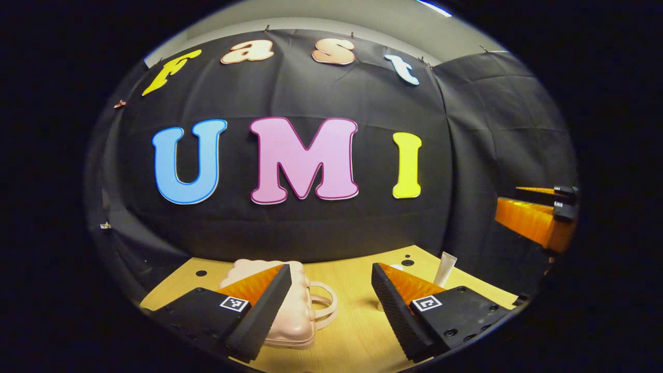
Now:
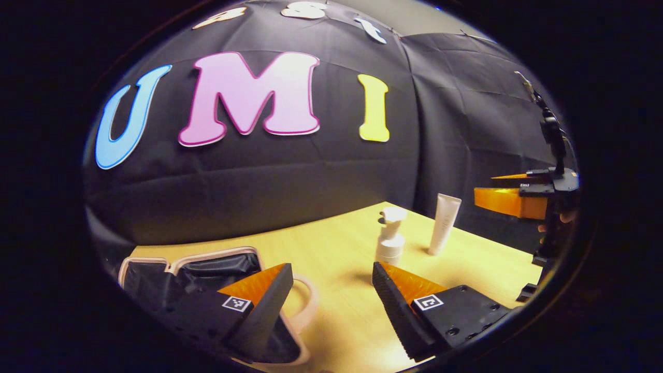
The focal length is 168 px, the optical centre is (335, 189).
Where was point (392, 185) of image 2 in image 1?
[422, 232]
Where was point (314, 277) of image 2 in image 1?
[340, 301]
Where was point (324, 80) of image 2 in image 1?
[362, 145]
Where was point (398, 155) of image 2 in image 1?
[430, 205]
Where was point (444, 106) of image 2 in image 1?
[476, 151]
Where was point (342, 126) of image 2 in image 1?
[378, 188]
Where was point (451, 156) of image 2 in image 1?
[477, 202]
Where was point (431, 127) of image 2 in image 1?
[461, 175]
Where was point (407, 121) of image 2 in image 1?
[438, 173]
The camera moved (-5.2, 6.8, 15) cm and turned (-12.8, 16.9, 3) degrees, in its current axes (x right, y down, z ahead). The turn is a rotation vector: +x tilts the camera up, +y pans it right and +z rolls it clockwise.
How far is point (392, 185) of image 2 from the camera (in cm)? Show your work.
Same point in image 1: (422, 232)
Lens distortion: too large to triangulate
Depth by eye ~ 72.1 cm
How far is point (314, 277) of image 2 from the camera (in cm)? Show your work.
Same point in image 1: (340, 301)
Lens distortion: too large to triangulate
Depth by eye ~ 33.2 cm
